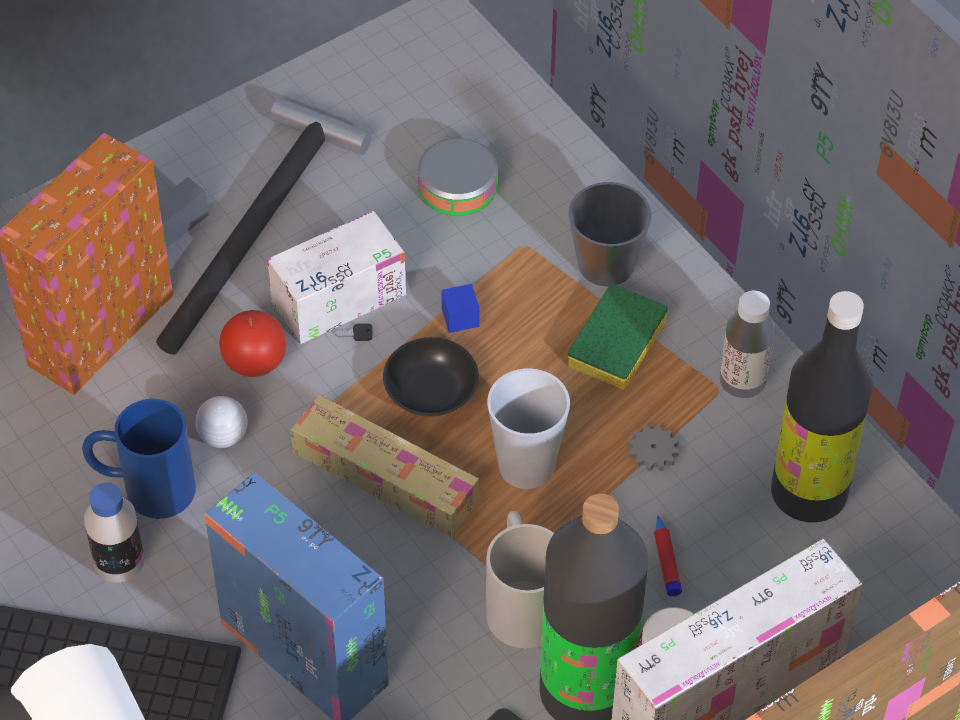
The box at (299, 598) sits 221 cm from the camera.
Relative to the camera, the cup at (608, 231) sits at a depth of 267 cm.
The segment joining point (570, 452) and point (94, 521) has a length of 48 cm.
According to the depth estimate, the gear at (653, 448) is 252 cm from the camera.
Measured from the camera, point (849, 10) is 252 cm away.
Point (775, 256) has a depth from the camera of 290 cm.
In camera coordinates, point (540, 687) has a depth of 236 cm.
